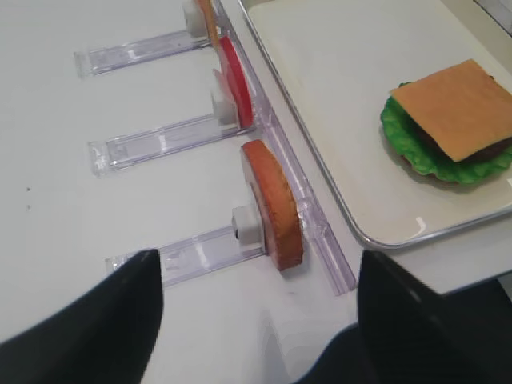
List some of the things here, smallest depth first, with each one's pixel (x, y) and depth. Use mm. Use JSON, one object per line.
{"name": "clear acrylic rack", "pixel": [198, 255], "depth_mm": 325}
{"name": "orange cheese slice", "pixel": [462, 107], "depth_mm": 331}
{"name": "red tomato slice", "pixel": [232, 70], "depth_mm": 333}
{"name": "brown burger patty", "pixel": [489, 153], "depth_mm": 334}
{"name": "green lettuce", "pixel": [399, 128], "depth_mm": 360}
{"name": "metal tray", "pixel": [336, 64], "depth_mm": 436}

